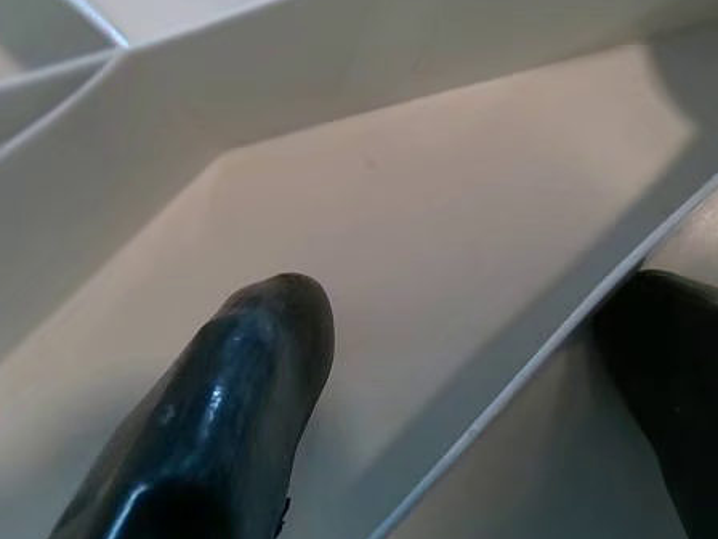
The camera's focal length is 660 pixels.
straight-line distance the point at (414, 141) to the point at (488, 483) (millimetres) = 61
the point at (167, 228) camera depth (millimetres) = 121
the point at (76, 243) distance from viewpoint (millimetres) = 112
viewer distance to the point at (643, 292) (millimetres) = 84
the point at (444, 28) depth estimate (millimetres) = 109
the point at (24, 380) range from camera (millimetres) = 113
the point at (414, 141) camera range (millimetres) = 120
